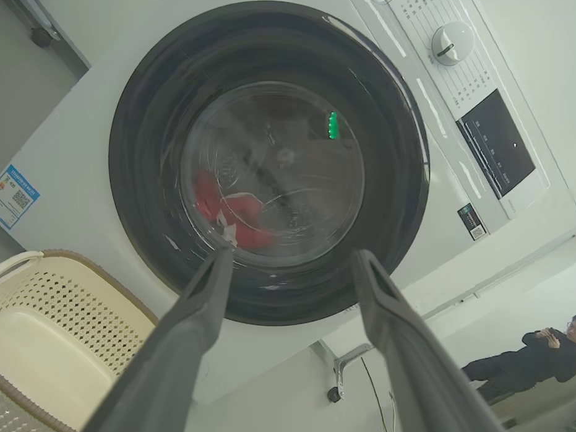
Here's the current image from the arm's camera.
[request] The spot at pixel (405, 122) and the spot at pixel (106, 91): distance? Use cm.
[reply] I get 42.4 cm.
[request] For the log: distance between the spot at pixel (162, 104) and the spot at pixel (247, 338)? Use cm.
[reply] Looks like 41.9 cm.
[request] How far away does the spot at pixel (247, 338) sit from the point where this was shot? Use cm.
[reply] I'd say 55.9 cm.
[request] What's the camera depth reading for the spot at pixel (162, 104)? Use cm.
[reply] Approximately 43.5 cm.
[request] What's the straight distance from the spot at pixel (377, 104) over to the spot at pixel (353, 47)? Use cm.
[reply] I get 8.0 cm.
